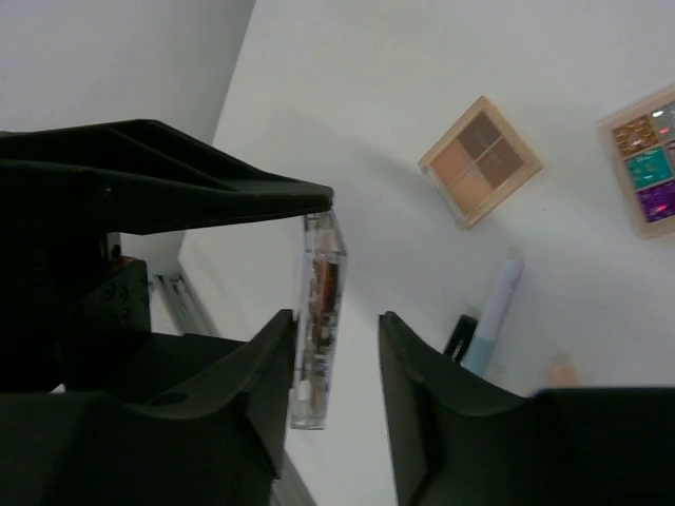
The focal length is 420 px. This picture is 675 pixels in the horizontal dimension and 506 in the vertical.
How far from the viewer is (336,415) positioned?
383 millimetres

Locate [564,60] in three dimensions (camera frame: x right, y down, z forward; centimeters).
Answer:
(13.6, -12.2, 25.4)

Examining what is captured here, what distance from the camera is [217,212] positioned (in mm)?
128

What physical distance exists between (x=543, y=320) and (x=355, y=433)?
0.643ft

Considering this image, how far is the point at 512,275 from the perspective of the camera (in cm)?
26.5

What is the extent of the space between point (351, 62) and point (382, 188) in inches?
5.41

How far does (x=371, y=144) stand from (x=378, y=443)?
25.8cm

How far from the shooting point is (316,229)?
0.450 feet

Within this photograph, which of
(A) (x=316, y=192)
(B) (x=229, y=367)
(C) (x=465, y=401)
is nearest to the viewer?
(C) (x=465, y=401)

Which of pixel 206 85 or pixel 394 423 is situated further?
pixel 206 85

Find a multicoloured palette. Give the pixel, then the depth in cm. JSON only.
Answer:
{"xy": [643, 158], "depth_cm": 21.8}

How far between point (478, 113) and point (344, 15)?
8.33 inches

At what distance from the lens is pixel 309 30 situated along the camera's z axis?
0.46 m

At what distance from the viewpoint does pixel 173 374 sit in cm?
16.5

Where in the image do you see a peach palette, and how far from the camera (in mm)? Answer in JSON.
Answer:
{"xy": [480, 160], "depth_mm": 286}

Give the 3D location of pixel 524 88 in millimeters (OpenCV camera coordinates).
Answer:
(119, -113, 272)

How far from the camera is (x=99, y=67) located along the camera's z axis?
0.58 metres

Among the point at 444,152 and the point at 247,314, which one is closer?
the point at 444,152

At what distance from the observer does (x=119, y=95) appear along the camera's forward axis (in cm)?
60.8
